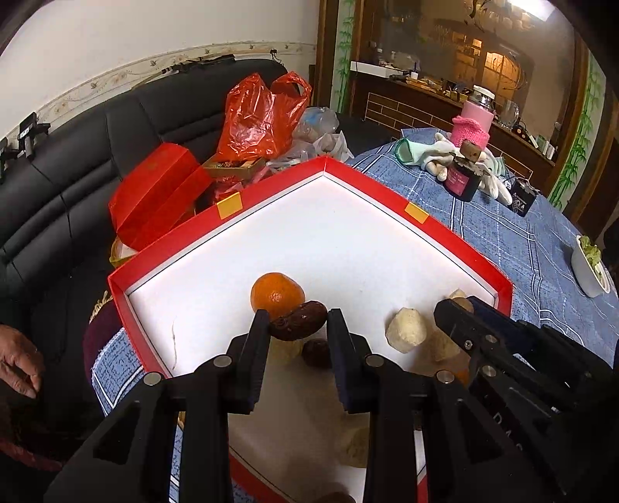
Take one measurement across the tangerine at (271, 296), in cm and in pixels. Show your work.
Physical span ≈ 3.1 cm
Opposite edges: (253, 309), (294, 281)
Span in the image = √((294 − 253)² + (309 − 281)²) = 50 px
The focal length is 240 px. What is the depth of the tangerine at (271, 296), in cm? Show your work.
Depth = focal length × physical span ÷ span in the image = 240 × 3.1 ÷ 50 = 14.9 cm
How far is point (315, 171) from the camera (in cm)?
27.2
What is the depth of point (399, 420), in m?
0.050
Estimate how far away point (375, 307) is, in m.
0.175
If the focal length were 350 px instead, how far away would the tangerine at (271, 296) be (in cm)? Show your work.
Depth = focal length × physical span ÷ span in the image = 350 × 3.1 ÷ 50 = 21.7 cm
